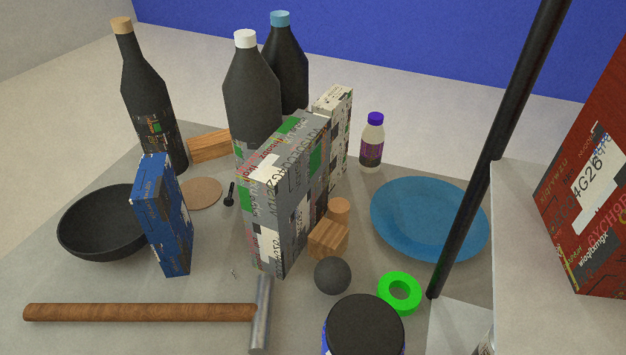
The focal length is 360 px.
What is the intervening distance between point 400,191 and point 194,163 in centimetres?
43.1

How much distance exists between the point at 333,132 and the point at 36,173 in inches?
86.49

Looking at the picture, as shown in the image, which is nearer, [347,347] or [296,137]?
[347,347]

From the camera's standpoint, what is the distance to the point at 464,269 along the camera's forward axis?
0.581m

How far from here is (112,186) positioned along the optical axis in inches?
24.94

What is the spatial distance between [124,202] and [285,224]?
337 mm

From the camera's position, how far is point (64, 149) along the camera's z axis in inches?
88.73

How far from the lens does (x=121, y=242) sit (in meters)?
0.614

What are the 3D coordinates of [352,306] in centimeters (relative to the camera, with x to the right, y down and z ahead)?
(4.0, 13.3, 37.3)

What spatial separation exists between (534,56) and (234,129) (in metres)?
0.409

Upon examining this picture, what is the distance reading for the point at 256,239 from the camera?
522 mm

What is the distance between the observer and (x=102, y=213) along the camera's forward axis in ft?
2.090

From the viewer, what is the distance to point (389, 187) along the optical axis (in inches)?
27.57

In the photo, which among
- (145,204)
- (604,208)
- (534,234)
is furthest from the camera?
(145,204)

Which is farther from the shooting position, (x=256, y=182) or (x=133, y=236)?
(x=133, y=236)

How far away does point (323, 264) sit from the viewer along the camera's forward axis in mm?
524

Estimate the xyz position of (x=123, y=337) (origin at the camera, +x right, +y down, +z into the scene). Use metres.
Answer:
(-0.261, 0.220, 0.498)
